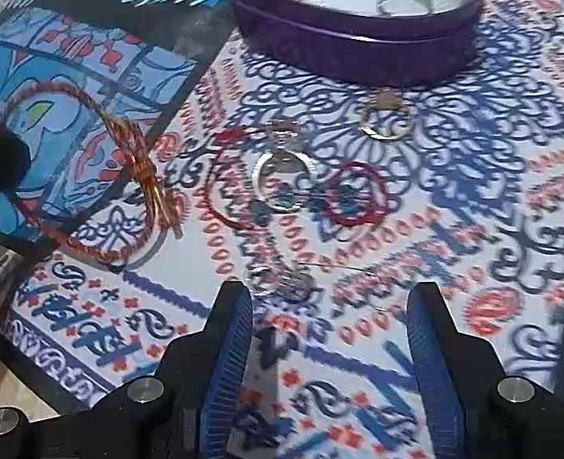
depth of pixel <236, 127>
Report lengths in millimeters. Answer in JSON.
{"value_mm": 177}
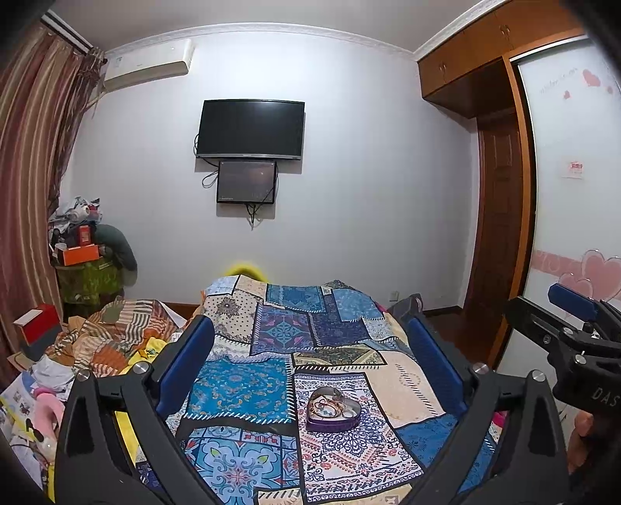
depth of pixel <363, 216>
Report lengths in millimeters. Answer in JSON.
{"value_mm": 1741}
